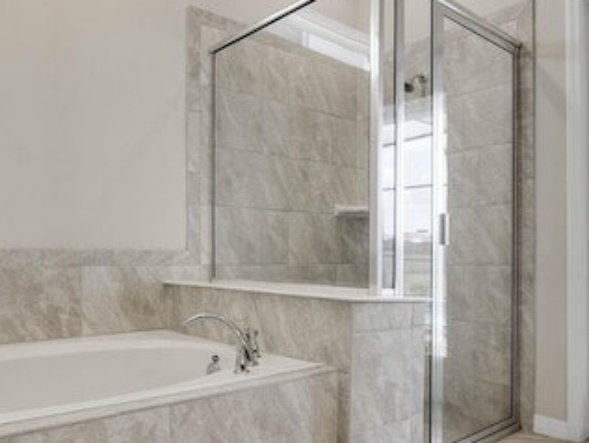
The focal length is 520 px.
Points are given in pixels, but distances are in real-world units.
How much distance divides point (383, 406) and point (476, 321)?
106 centimetres

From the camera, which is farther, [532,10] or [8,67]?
[532,10]

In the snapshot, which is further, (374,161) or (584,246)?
(584,246)

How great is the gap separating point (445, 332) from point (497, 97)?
1.23m

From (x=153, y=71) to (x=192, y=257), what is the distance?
0.94 metres

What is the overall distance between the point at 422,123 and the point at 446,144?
276 mm

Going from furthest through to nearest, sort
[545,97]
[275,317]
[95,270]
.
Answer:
1. [545,97]
2. [95,270]
3. [275,317]

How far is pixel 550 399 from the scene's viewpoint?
262cm

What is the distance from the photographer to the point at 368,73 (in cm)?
215

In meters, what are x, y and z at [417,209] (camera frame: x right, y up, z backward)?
(0.49, 0.04, -2.22)

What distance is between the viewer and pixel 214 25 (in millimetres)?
2863

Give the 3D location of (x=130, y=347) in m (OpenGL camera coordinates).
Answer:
(-0.69, -0.53, -2.10)

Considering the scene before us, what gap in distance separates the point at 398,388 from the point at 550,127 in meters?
1.62

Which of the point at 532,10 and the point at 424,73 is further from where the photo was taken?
the point at 532,10

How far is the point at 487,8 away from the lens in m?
3.03

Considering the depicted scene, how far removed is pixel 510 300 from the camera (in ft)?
9.05

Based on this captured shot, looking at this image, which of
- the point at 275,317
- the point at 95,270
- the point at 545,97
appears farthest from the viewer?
the point at 545,97

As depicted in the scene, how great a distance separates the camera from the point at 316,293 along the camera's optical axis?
1951mm

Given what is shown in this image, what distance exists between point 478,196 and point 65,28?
6.84 ft

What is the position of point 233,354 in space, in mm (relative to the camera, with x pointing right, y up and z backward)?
(-246, -526, -2008)

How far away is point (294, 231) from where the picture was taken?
2762 mm

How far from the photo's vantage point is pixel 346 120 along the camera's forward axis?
7.87 ft

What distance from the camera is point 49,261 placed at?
86.1 inches
